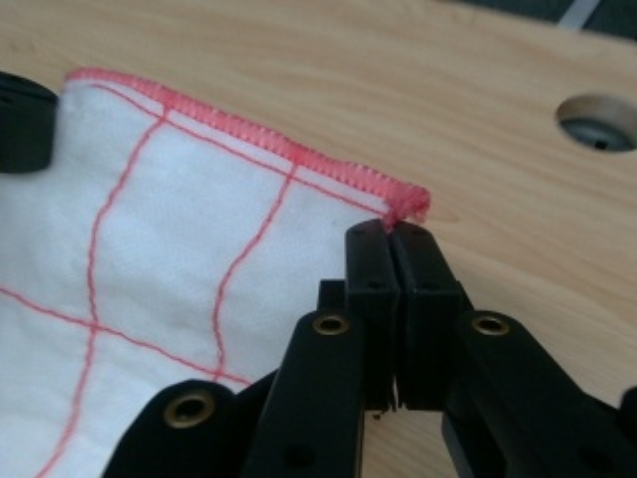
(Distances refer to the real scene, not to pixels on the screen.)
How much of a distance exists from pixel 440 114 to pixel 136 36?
0.810 feet

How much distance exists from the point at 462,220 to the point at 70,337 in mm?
171

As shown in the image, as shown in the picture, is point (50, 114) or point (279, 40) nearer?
point (50, 114)

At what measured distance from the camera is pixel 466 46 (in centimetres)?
28.5

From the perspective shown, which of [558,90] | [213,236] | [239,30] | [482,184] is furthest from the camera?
[239,30]

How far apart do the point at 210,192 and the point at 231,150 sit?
0.046ft

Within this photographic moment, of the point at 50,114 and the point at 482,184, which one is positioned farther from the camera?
the point at 482,184

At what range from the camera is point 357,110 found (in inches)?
10.21

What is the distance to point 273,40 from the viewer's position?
1.033 feet

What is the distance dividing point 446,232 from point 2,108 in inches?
6.70

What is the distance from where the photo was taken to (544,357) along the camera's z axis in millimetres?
62

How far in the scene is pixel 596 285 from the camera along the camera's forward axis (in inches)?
6.93

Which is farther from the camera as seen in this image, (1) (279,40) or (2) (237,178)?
(1) (279,40)

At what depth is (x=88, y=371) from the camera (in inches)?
6.38

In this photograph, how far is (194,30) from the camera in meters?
0.34

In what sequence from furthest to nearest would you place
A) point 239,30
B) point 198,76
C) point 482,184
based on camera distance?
point 239,30 → point 198,76 → point 482,184

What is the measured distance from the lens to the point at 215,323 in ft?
0.42

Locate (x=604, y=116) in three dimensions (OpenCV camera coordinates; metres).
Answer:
(0.172, -0.074, 0.249)

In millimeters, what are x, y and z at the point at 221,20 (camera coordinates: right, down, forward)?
(-75, -171, 341)

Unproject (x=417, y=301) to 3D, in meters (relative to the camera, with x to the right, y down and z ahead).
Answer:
(0.017, 0.011, 0.075)

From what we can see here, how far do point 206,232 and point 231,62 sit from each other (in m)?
0.22

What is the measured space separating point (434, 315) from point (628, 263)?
15.5 centimetres

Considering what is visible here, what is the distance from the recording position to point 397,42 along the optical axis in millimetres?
297
